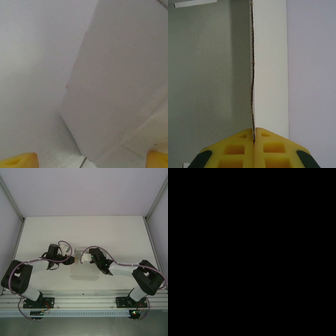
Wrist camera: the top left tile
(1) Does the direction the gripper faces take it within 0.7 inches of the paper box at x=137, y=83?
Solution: No
